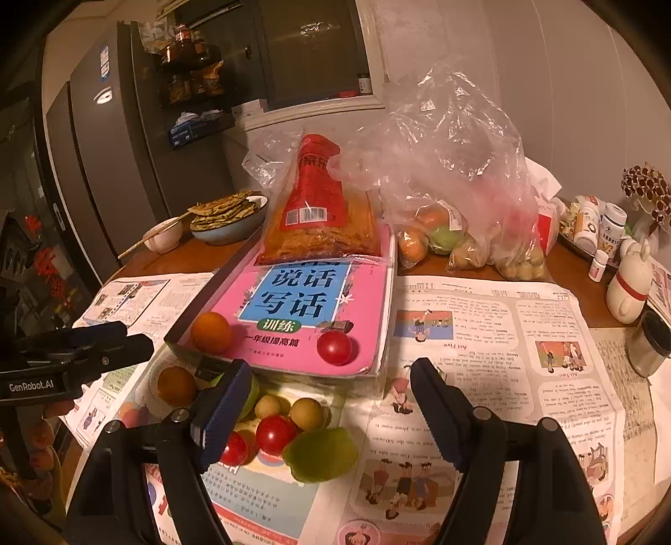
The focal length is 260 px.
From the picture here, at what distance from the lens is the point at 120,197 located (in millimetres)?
758

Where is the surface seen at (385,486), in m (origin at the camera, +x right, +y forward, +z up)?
(0.036, 0.139, -0.135)

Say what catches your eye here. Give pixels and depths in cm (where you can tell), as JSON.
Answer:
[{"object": "crumpled clear plastic bag", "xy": [453, 180]}, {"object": "newspaper-covered tabletop", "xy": [482, 331], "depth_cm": 23.1}]

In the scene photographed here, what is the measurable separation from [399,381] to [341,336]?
6.4cm

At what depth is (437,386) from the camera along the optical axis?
0.092m

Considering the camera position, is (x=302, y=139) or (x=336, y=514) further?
(x=302, y=139)

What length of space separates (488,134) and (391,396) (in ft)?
0.975

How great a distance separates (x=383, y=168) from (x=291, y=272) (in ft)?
0.613

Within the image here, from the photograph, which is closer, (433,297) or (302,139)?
(433,297)

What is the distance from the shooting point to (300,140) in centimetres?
36.6

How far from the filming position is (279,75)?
100.4 centimetres

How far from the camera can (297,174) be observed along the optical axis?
36.0cm

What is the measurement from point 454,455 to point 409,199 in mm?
302

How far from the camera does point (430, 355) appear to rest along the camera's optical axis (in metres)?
0.222

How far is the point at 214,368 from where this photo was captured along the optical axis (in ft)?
0.746

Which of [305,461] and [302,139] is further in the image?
[302,139]

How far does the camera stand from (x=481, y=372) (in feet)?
0.641

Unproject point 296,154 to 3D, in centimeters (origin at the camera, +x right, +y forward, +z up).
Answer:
(-6.3, 39.6, 24.0)
